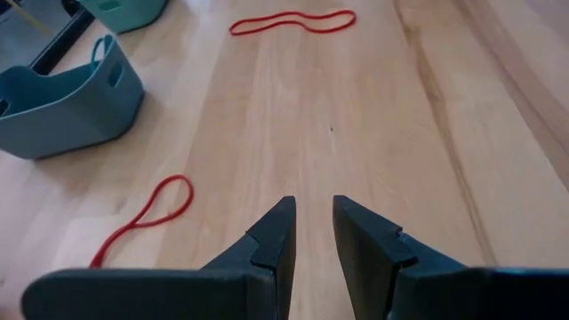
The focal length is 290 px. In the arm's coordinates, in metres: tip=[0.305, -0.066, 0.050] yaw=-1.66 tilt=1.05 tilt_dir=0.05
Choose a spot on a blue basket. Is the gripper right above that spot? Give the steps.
Blue basket: at (68, 110)
Where the gripper would land: (332, 266)
Error right in the image: about -0.200 m
Error up in the image: about 0.129 m
Image right, in the arm's axes = (cos(yaw), sin(yaw)) = (cos(-1.66), sin(-1.66)) = (-0.089, -0.996)
Image up, in the arm's axes = (-sin(yaw), cos(yaw)) = (0.996, -0.089)
Move = error right * image right + error up * image up = -0.200 * (-0.089, -0.996) + 0.129 * (0.996, -0.089) = (0.146, 0.188) m
Target = tip + move = (0.305, -0.066) + (0.146, 0.188) = (0.451, 0.122) m
Distance to move = sqrt(0.146^2 + 0.188^2) = 0.238 m
Lined up (within 0.02 m)? 0.238 >= 0.02, so no
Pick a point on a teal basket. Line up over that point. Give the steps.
Teal basket: at (125, 14)
Where the gripper would land: (332, 266)
Error right in the image: about -0.256 m
Error up in the image: about 0.370 m
Image right, in the arm's axes = (cos(yaw), sin(yaw)) = (cos(-1.66), sin(-1.66)) = (-0.089, -0.996)
Image up, in the arm's axes = (-sin(yaw), cos(yaw)) = (0.996, -0.089)
Move = error right * image right + error up * image up = -0.256 * (-0.089, -0.996) + 0.370 * (0.996, -0.089) = (0.391, 0.222) m
Target = tip + move = (0.305, -0.066) + (0.391, 0.222) = (0.696, 0.156) m
Distance to move = sqrt(0.391^2 + 0.222^2) = 0.450 m
Lined up already (within 0.02 m)? 0.450 >= 0.02, so no
